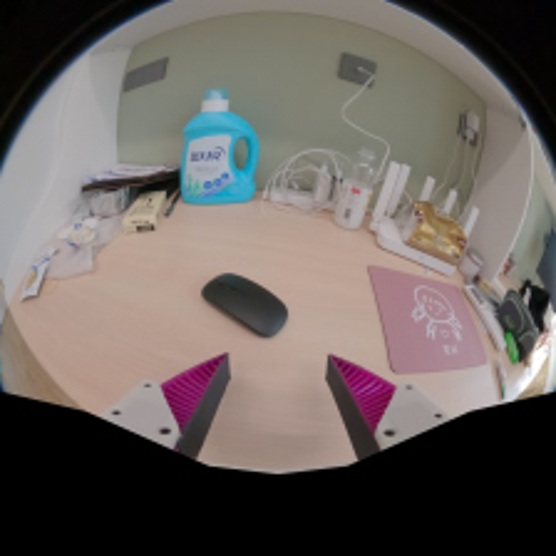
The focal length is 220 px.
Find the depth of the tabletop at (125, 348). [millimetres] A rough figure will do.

193 mm

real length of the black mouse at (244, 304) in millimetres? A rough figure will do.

105 mm

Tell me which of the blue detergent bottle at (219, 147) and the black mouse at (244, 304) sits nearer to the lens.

the black mouse

